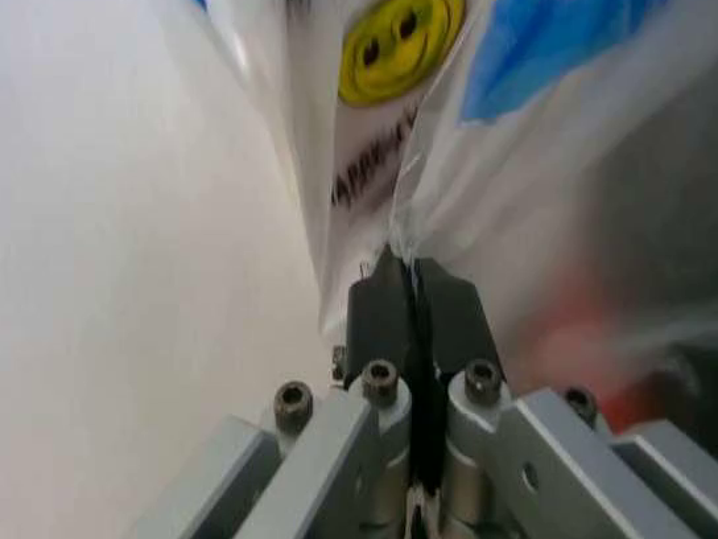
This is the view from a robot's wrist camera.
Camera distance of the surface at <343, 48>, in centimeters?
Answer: Close to 35.8 cm.
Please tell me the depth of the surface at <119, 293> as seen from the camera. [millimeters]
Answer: Roughly 354 mm from the viewpoint.
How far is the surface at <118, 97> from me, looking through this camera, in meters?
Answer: 0.317 m or so.
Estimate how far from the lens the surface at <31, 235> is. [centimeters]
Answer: 31.8 cm, roughly.
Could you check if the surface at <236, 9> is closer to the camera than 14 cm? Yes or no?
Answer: No
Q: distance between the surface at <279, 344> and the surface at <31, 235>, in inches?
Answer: 8.2 in or so.
